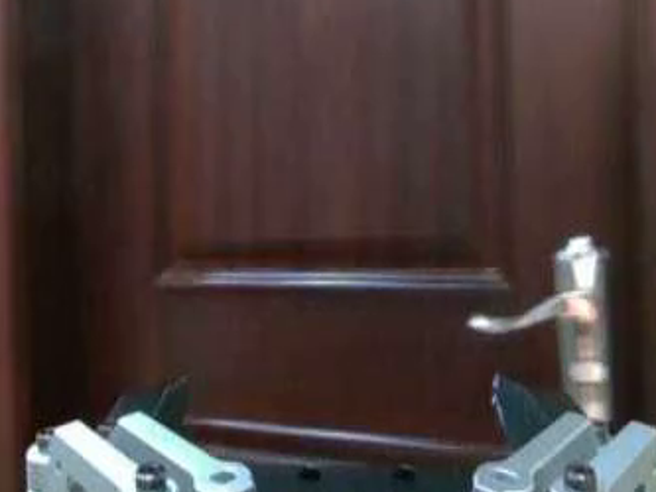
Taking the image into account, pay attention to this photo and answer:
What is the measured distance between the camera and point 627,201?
2.000 feet

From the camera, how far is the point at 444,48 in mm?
680

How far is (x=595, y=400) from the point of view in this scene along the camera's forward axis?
0.63m

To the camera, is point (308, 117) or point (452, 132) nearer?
point (452, 132)

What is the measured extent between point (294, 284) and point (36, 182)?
342 mm

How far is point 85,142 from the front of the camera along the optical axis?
84.9 centimetres

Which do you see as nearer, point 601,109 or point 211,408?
point 601,109

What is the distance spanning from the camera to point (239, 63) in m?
0.77

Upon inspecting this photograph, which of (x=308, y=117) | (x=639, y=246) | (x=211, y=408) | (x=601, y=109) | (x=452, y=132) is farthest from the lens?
(x=211, y=408)

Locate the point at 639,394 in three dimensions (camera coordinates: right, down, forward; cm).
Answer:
(28.0, 9.9, 59.2)

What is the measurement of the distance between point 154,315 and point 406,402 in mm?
334

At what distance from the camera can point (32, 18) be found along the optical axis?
2.543ft

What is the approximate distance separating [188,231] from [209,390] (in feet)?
0.50

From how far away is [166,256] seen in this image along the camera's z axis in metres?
0.82

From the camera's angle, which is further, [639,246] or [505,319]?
[505,319]

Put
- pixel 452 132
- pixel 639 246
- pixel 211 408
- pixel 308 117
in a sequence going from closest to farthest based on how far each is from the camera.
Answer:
pixel 639 246
pixel 452 132
pixel 308 117
pixel 211 408

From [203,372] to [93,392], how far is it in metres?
0.17

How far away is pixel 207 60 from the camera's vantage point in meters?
0.78

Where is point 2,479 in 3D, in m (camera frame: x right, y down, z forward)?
(-0.392, 0.209, 0.770)

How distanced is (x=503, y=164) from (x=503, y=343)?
0.14 meters

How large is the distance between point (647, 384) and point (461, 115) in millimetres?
261

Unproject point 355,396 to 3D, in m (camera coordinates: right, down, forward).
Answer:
(0.030, 0.126, 0.737)

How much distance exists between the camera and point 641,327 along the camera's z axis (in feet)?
1.90
